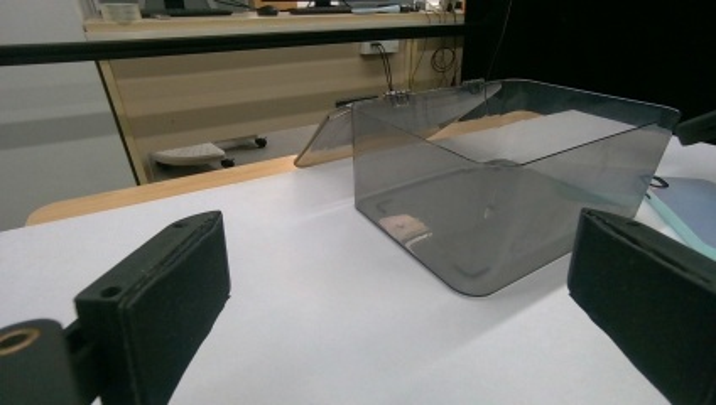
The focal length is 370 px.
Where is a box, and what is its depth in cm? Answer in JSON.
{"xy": [466, 164], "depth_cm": 20.4}
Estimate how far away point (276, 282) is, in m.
0.260
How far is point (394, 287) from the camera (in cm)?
25.5
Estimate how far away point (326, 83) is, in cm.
147.0
